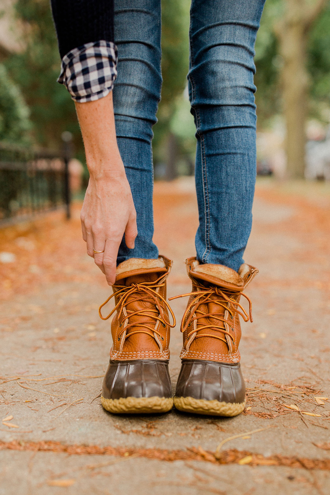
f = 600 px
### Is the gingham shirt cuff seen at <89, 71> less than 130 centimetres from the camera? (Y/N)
Y

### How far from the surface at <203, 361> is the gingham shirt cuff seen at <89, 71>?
478 millimetres

